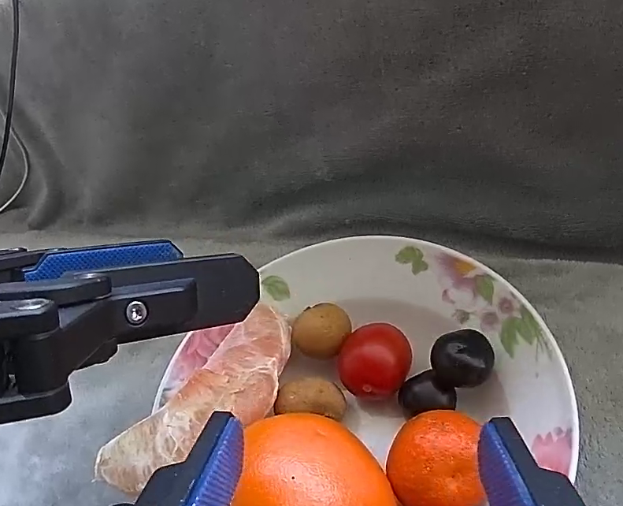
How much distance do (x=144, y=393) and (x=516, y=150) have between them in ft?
0.742

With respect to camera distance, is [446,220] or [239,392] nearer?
[239,392]

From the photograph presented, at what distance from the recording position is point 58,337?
0.245 ft

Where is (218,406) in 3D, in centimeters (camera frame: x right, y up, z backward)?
(-3.7, -5.9, -18.0)

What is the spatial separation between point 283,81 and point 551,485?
202 millimetres

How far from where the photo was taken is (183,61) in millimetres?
229

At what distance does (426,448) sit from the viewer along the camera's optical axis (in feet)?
0.502

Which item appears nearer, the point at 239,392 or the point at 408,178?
the point at 239,392

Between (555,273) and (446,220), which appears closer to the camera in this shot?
(555,273)

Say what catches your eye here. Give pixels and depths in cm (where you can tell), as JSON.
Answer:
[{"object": "peeled pomelo segment", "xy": [213, 401]}, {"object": "tangerine", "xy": [432, 461], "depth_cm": 15.0}, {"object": "floral plate", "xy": [551, 386], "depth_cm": 15.8}]

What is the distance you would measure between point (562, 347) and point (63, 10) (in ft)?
0.995

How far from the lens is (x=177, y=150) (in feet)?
0.954

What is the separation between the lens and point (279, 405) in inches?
7.46

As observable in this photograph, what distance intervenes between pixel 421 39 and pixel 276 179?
0.128 meters

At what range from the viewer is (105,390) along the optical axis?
0.259m

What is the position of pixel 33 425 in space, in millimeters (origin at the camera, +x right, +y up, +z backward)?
(-184, -105, -264)

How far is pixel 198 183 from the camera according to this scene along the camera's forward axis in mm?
313

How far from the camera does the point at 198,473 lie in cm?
8.6
